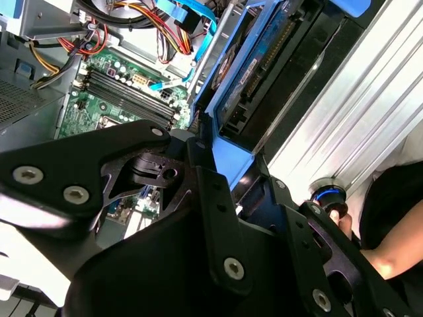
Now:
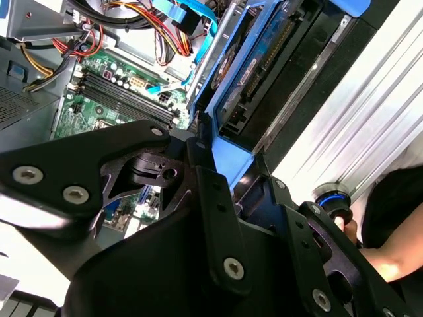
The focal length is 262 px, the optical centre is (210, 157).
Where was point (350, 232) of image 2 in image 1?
[345, 226]
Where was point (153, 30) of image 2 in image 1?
[155, 29]
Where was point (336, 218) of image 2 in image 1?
[332, 211]
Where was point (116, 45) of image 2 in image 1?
[120, 44]
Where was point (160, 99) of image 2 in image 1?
[162, 96]
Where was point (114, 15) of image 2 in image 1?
[118, 15]
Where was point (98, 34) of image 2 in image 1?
[102, 33]
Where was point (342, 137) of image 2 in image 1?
[338, 133]
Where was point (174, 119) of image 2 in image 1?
[175, 115]
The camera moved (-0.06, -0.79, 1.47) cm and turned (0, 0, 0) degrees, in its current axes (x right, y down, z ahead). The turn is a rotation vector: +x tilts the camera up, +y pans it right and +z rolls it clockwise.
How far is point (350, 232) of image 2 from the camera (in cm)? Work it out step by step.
Match in image 1: (345, 226)
Lens distortion: small
Corrected for the turn = (345, 226) rotated by (0, 0, 0) degrees = (345, 226)
Shift in y = 226 − 232 = -6 px, too small to triangulate
Estimated depth ≈ 46.8 cm
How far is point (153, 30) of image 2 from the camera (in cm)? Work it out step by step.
Match in image 1: (155, 29)
Lens distortion: small
Corrected for the turn = (155, 29) rotated by (0, 0, 0) degrees = (155, 29)
Shift in x = 155 − 153 = 2 px, too small to triangulate
Estimated depth ≈ 34.2 cm
